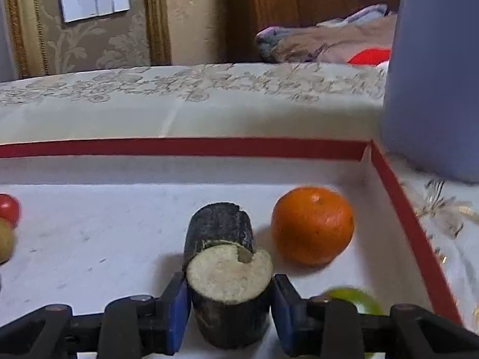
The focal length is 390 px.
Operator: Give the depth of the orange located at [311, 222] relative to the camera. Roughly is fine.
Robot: Approx. 187 mm.
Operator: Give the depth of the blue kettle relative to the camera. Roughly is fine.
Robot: Approx. 241 mm.
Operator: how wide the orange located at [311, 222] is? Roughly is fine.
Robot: Approx. 43 mm.
